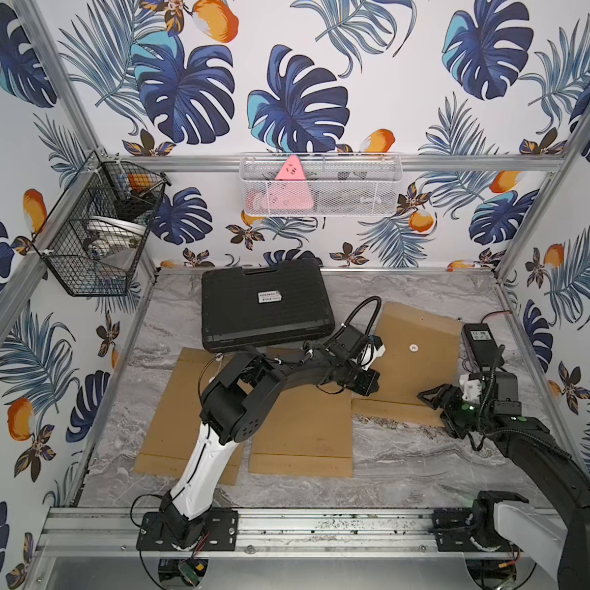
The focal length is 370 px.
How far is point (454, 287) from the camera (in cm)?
120.5
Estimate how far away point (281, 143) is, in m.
0.93
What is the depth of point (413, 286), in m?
1.20
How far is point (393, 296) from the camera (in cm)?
117.4
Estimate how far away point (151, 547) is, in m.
0.74
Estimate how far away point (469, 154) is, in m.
0.95
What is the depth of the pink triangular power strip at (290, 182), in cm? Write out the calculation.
Edge pixels: (290, 156), (290, 209)
Physical span ~ 12.9 cm
Apparent span = 209 - 156 = 53 px
Depth = focal length * physical span / apparent span = 370 * 12.9 / 53 = 90.1 cm
